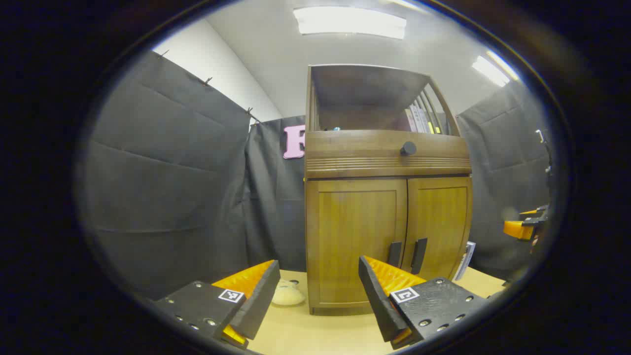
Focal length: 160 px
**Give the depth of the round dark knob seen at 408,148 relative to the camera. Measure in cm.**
32.2 cm

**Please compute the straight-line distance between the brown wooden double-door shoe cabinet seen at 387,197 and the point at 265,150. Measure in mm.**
1000 mm

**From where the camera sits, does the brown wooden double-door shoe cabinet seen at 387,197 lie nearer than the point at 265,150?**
yes

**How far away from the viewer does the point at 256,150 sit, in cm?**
112.5 cm

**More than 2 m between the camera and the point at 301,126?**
no

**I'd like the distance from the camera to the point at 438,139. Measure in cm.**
34.2 cm

